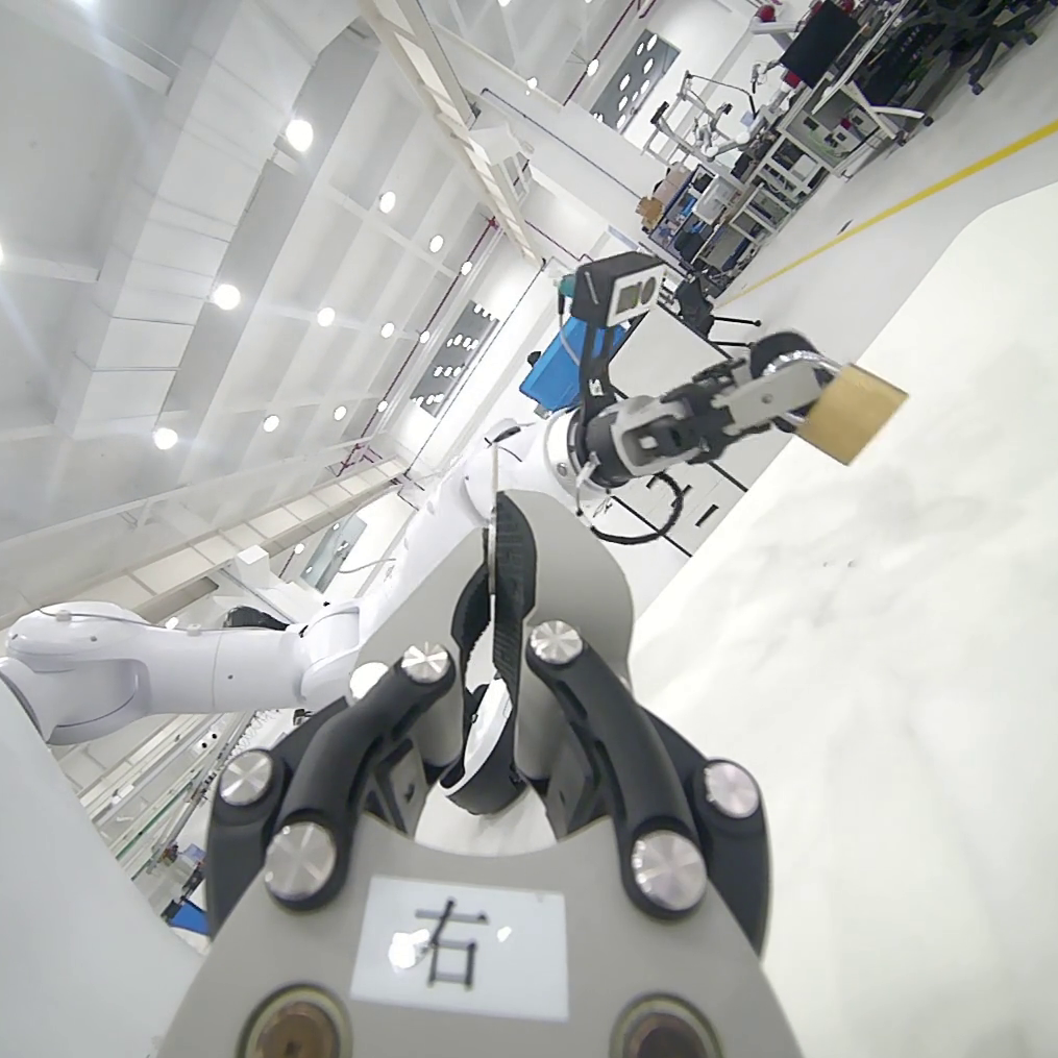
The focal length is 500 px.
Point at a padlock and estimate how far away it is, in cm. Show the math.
Pixel: (856, 415)
Endpoints: (824, 392), (876, 434)
Size in pixels = sqrt((876 - 824)^2 + (434 - 392)^2) = 67 px
Physical size ≈ 3.4 cm
Depth = focal length * physical size / size in pixels = 500 * 3.4 / 67 = 25.4 cm
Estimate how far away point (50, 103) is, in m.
2.251
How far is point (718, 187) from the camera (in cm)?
463.9
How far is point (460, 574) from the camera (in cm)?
10.6
